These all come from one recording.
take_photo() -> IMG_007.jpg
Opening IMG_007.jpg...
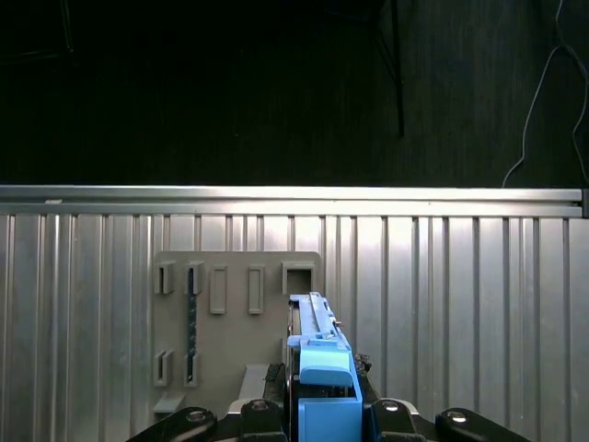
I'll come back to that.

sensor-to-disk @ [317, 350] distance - 13.6 cm
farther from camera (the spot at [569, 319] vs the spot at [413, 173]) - the spot at [413, 173]
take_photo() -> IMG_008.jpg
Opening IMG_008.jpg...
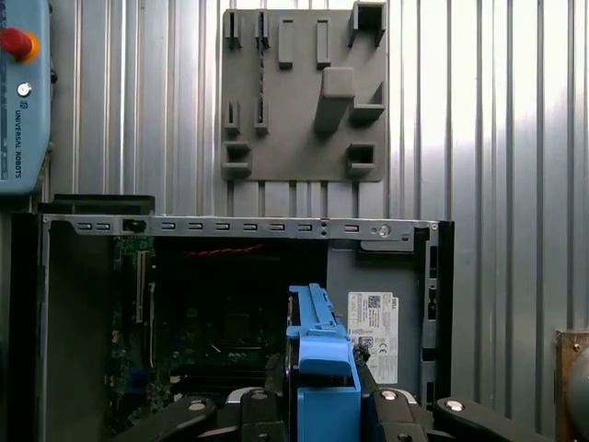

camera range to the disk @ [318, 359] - 12.3 cm
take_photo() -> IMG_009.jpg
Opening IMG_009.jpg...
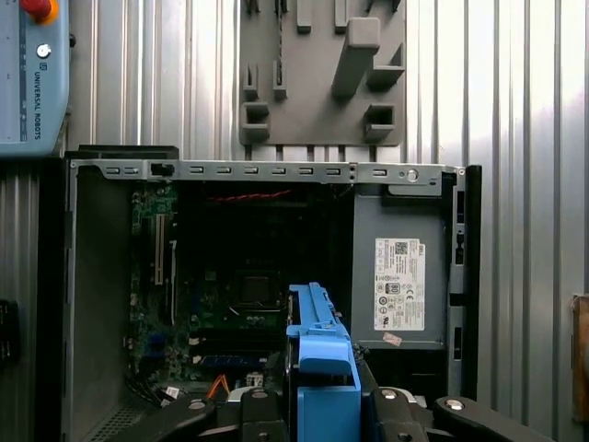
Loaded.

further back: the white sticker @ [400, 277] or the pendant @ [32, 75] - the pendant
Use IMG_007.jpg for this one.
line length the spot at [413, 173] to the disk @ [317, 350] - 117.4 cm
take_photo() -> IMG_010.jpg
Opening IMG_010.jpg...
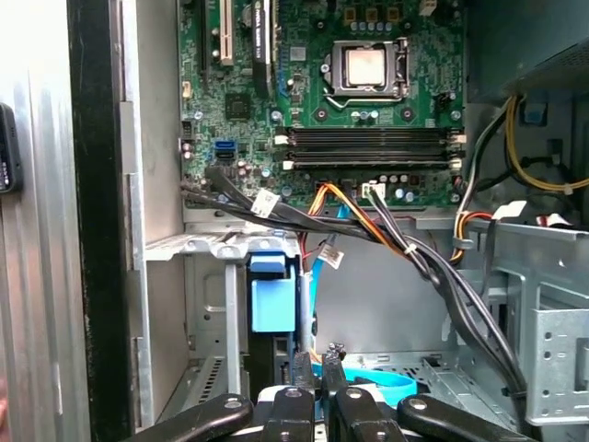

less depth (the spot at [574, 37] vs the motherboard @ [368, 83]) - the spot at [574, 37]
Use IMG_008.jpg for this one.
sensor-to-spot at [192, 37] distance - 46.5 cm
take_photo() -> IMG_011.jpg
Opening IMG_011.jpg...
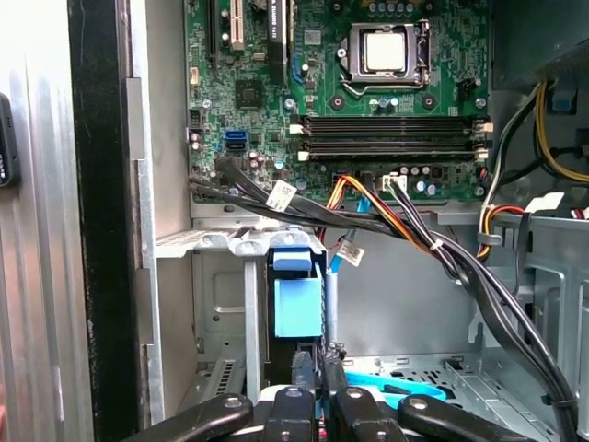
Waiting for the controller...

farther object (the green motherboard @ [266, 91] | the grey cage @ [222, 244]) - the green motherboard
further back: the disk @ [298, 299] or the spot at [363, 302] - the spot at [363, 302]
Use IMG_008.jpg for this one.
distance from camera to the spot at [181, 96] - 46.4 cm
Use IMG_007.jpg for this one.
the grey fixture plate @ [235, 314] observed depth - 44.8 cm
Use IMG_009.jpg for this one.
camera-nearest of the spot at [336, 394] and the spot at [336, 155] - the spot at [336, 394]
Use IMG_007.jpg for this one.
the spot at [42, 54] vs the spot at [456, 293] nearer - the spot at [456, 293]
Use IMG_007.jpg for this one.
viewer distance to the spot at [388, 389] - 46.1 cm
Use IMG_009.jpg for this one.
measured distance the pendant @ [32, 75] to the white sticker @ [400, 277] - 47.2 cm
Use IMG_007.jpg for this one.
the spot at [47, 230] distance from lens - 45.6 cm
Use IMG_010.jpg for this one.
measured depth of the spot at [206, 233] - 30.7 cm
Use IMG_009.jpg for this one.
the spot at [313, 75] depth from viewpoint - 45.6 cm
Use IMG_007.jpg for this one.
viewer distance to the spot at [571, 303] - 46.6 cm
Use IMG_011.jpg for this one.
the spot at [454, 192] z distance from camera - 30.4 cm
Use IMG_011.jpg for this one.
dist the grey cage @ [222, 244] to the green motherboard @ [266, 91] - 17.6 cm
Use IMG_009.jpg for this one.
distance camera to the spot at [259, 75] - 45.4 cm
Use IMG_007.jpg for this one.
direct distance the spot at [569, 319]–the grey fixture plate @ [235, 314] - 42.9 cm
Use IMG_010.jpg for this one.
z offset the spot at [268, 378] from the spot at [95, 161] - 3.2 cm
